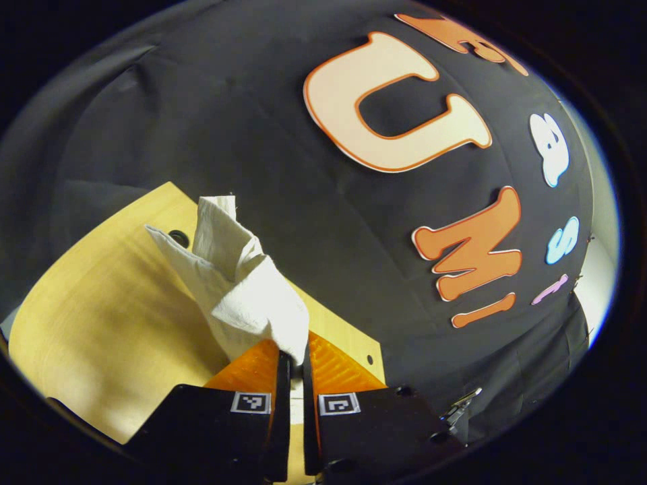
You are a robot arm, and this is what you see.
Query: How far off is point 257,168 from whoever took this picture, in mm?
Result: The camera is 390 mm from point 257,168.
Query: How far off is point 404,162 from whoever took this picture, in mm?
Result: The camera is 367 mm from point 404,162.
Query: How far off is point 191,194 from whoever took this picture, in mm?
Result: The camera is 437 mm from point 191,194.
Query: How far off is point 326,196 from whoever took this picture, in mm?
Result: The camera is 430 mm from point 326,196.
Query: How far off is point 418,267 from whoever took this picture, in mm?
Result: The camera is 543 mm from point 418,267.
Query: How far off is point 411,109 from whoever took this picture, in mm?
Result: The camera is 297 mm from point 411,109.
